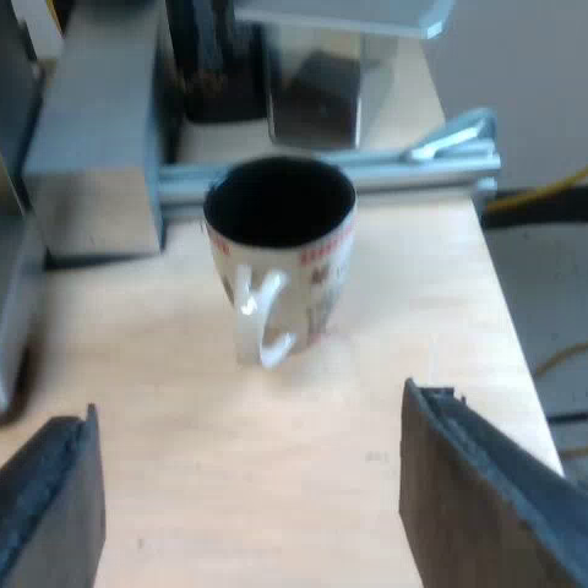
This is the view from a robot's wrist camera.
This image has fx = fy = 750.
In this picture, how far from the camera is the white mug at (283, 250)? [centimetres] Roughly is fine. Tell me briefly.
From the viewpoint of this photo, the white mug at (283, 250) is 37 cm away.
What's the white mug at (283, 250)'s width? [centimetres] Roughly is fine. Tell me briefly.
Edge to edge, the white mug at (283, 250) spans 7 cm.
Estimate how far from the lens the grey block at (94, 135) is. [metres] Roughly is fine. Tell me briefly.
The grey block at (94, 135) sits 0.50 m from the camera.
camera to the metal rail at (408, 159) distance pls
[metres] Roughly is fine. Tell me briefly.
The estimated depth of the metal rail at (408, 159) from the camera is 0.53 m.
